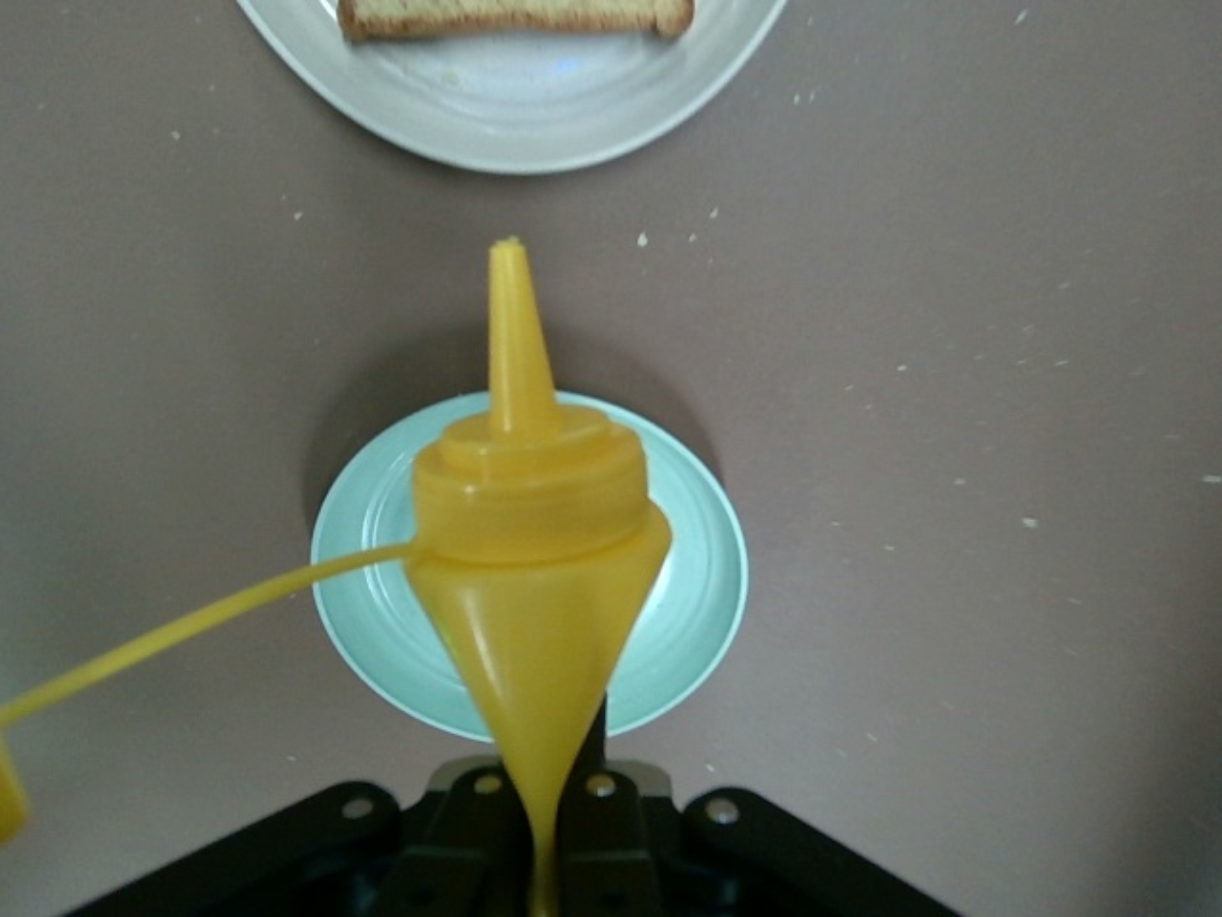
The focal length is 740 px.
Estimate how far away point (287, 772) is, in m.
0.42
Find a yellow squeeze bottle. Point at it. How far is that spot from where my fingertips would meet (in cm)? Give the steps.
Where the fingertips would meet: pixel (567, 730), depth ≈ 16.4 cm
Yellow squeeze bottle: pixel (541, 545), depth ≈ 11.1 cm
Ahead = object depth − fingertip depth = 11.1 − 16.4 = -5.3 cm
Right of the fingertips ≈ 0.0 cm
Down from the fingertips ≈ -4.7 cm
Total distance = √(ahead² + right² + down²) = √((-5.3)² + 0.0² + (-4.7)²) = 7.1 cm
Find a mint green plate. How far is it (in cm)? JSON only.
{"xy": [379, 629], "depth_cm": 35.9}
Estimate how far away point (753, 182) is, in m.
0.29
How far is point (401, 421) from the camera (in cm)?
29.6
